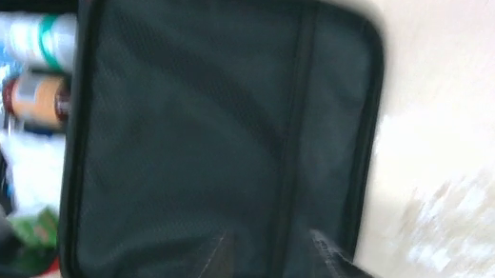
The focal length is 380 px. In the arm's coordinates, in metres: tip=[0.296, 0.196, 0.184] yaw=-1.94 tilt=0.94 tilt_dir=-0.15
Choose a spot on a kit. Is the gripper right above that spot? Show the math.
Kit: pixel (227, 96)
Where the gripper would land: (322, 221)
Error right in the picture ≈ -0.062 m
Error up in the picture ≈ 0.091 m
Picture right, in the arm's axes = (cos(yaw), sin(yaw)) = (cos(-1.94), sin(-1.94)) = (-0.361, -0.933)
Picture up, in the arm's axes = (-sin(yaw), cos(yaw)) = (0.933, -0.361)
Move = error right * picture right + error up * picture up = -0.062 * (-0.361, -0.933) + 0.091 * (0.933, -0.361) = (0.107, 0.025) m
Goal = tip + move = (0.296, 0.196) + (0.107, 0.025) = (0.403, 0.221) m
Distance to move = sqrt(0.107^2 + 0.025^2) = 0.110 m
Lined up (within 0.02 m)? 0.110 >= 0.02, so no
